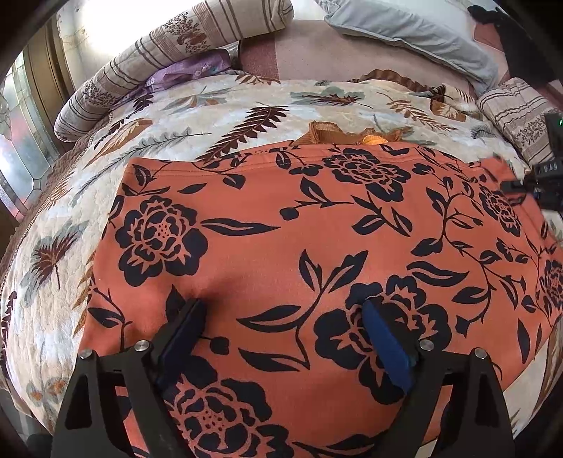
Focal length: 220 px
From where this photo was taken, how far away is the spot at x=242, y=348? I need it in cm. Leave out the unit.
9.3
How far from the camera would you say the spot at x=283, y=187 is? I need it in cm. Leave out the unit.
15.4
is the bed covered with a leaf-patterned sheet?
yes, the bedding has leaves and ferns printed on it.
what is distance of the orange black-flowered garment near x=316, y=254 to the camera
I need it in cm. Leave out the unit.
12.0
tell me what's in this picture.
a rusty orange piece of cloth with black flowers is spread on a bed with pillows at the far side, and black gripper fingers are in the foreground.
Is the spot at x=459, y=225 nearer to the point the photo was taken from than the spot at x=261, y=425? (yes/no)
No.
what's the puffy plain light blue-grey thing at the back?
a pillow
